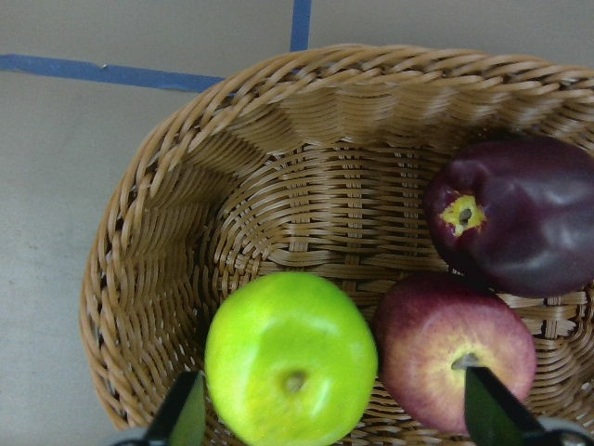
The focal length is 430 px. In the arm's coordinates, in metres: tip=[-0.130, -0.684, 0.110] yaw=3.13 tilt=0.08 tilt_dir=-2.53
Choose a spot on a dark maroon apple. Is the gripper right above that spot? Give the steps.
Dark maroon apple: pixel (508, 206)
Going straight down, the gripper lands at: (323, 355)
Gap right in the image ~ 0.082 m
Gap up in the image ~ 0.062 m
Image right, in the arm's axes = (cos(yaw), sin(yaw)) = (cos(3.13), sin(3.13)) = (-1.000, 0.012)
Image up, in the arm's axes = (-sin(yaw), cos(yaw)) = (-0.012, -1.000)
Move = gap right * image right + gap up * image up = 0.082 * (-1.000, 0.012) + 0.062 * (-0.012, -1.000) = (-0.083, -0.061) m
Goal = tip + move = (-0.130, -0.684) + (-0.083, -0.061) = (-0.213, -0.745) m
Distance to move = sqrt((-0.083)**2 + (-0.061)**2) = 0.103 m
Lined up (within 0.02 m)? 0.103 >= 0.02, so no
